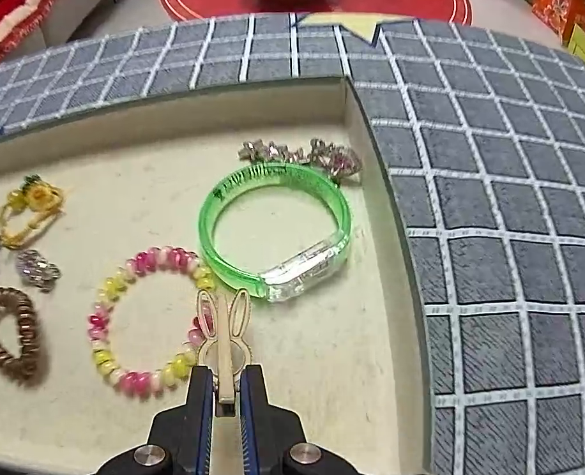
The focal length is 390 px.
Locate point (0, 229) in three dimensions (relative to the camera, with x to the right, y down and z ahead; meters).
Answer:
(-0.184, -0.010, 0.201)

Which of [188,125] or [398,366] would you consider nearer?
[398,366]

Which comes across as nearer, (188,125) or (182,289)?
(182,289)

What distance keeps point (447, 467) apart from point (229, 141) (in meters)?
0.211

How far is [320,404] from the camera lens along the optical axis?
152mm

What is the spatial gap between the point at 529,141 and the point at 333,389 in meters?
0.221

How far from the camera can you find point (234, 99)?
226mm

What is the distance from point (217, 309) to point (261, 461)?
79mm

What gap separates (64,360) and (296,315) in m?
0.115

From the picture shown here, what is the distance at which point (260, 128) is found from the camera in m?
0.240

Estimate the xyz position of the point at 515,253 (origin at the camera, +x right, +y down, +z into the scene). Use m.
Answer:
(0.123, 0.005, 0.191)

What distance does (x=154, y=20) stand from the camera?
1.523 m

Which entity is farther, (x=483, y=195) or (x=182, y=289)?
(x=483, y=195)

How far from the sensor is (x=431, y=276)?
0.185 m

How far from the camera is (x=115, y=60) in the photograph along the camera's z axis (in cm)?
32.0

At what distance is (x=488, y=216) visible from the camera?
0.204 meters

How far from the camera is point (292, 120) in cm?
23.9

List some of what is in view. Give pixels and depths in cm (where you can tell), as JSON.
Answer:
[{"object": "rabbit-eared clip", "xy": [223, 336], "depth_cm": 13.7}, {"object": "green bangle", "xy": [271, 233]}, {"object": "pink-yellow bead bracelet", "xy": [118, 329]}]
